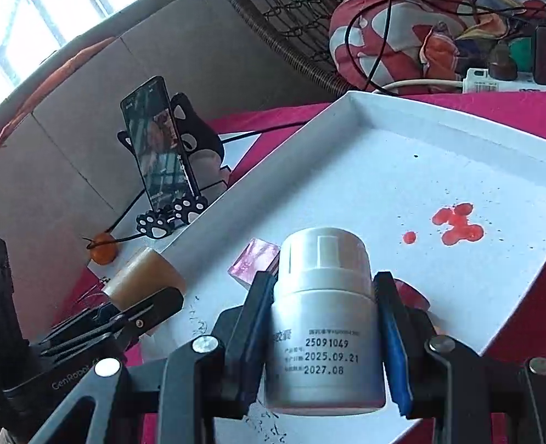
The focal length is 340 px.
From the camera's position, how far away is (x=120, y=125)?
506mm

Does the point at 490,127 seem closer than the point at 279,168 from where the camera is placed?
Yes

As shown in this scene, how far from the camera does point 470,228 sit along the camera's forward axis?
7.95 inches

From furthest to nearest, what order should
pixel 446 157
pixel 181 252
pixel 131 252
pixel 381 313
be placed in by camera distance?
pixel 131 252, pixel 181 252, pixel 446 157, pixel 381 313

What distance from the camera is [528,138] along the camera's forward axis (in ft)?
0.57

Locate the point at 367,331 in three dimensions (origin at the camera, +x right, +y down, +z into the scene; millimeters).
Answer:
(25, 30, 85)

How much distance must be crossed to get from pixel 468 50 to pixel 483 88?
0.317ft

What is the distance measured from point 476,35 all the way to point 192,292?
1.569 feet

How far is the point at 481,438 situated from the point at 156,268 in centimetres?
21.6

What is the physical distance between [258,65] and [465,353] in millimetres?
711

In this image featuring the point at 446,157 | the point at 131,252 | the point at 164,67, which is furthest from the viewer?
the point at 164,67

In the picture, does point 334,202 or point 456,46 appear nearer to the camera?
point 334,202

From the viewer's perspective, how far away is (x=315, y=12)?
484mm

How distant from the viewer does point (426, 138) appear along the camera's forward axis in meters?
0.27

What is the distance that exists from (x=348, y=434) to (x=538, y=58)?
0.36 metres

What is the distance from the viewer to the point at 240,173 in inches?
16.38

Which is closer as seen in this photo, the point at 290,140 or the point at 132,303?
the point at 132,303

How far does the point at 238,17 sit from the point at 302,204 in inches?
20.44

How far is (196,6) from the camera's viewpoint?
549 mm

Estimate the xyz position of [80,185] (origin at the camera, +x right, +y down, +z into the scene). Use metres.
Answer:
(-0.308, -0.051, 0.475)

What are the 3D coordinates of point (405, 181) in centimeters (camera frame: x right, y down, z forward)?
(10.8, -3.2, 26.2)

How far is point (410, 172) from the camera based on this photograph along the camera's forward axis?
0.27 metres

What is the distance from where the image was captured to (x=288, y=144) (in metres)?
0.33
